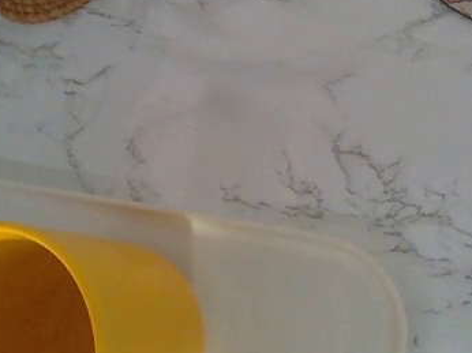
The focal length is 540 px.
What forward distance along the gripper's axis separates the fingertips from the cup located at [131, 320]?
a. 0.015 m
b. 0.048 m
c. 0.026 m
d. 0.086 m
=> b.
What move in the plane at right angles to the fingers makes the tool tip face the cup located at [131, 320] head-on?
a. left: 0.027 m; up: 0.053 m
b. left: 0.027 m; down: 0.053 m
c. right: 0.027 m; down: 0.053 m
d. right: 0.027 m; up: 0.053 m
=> b.
